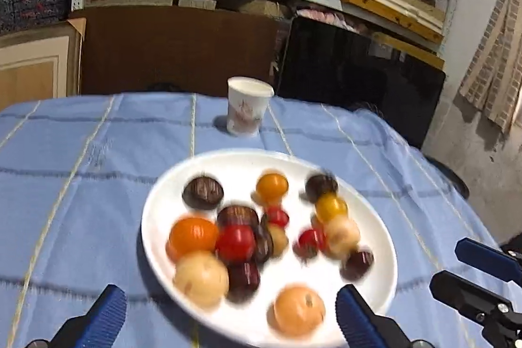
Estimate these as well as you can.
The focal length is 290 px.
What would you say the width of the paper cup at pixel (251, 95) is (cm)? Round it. 6 cm
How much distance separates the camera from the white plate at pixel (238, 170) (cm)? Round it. 36 cm
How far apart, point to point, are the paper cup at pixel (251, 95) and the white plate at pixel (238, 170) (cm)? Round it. 14 cm
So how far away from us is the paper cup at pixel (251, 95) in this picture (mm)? 409 mm
